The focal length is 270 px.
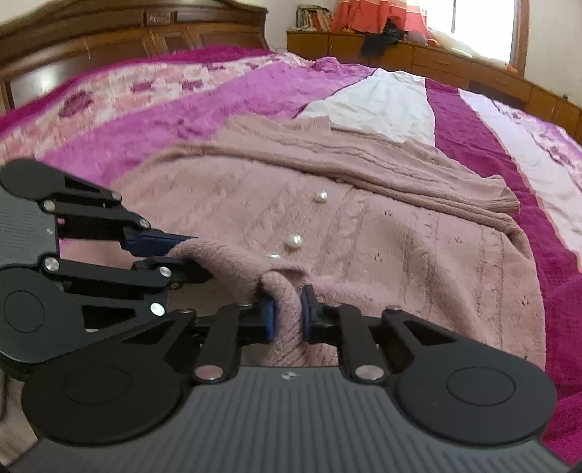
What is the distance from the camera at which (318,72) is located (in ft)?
3.453

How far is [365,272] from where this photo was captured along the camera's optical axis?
0.198 m

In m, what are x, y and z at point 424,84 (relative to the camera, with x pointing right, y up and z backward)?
(0.645, 0.687, -1.055)

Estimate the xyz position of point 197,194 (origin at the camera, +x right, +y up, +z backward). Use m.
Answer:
(-0.093, 0.034, -0.262)

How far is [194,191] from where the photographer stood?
266 millimetres

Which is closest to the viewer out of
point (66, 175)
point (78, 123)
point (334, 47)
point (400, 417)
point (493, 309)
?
point (400, 417)

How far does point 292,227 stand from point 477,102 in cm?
121.5

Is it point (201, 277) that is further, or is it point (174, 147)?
point (174, 147)

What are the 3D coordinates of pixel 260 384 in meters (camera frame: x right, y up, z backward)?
(-0.007, -0.034, -0.053)

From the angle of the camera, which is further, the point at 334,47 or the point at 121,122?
the point at 334,47

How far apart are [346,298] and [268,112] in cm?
48.7

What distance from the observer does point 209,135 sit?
0.432 meters

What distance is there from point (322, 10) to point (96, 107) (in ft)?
8.130

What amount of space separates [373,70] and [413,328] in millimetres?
1453

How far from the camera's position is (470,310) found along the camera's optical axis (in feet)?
0.506

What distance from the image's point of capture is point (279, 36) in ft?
6.679

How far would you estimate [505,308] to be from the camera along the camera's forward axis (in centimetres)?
15.5

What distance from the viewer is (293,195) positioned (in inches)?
10.28

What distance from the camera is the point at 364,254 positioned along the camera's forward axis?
0.211 meters

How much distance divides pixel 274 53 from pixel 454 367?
5.695 ft

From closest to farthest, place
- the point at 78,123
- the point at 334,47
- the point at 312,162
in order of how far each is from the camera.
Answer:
the point at 312,162, the point at 78,123, the point at 334,47

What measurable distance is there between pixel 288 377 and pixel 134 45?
1.300 m
